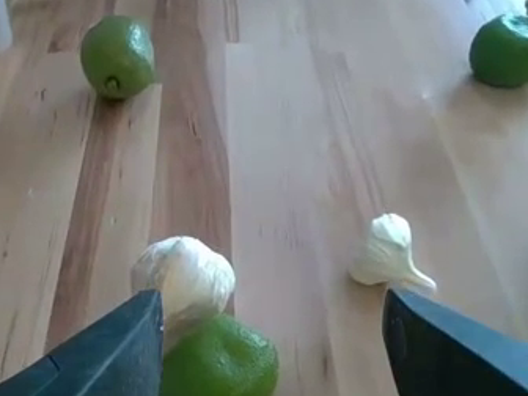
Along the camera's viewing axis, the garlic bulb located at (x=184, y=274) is 212 mm out.
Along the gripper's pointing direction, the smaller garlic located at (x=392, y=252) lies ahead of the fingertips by 119 mm.
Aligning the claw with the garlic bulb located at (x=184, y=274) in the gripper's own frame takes 32 mm to the left and 38 mm down.
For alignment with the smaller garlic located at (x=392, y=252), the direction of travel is right.
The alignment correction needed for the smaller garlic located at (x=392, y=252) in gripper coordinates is 61 mm to the right and 38 mm down.
